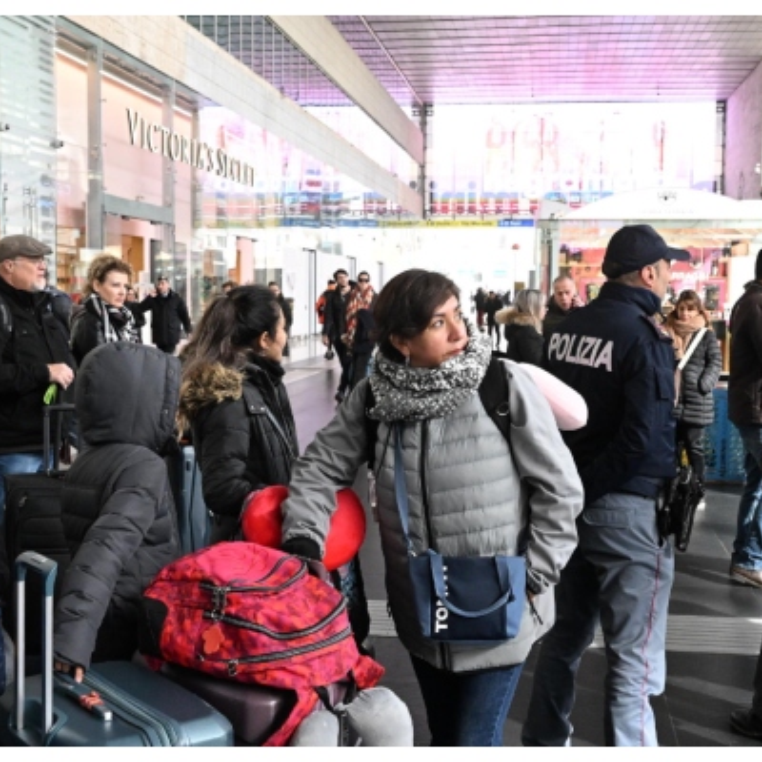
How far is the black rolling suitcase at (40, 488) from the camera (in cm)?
301.8
